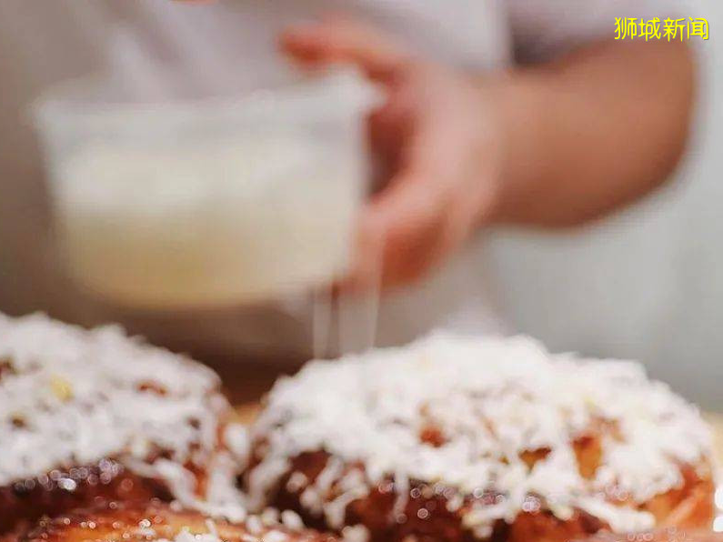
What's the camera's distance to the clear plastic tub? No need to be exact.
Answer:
49 cm
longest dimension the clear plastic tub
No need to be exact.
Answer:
10 cm
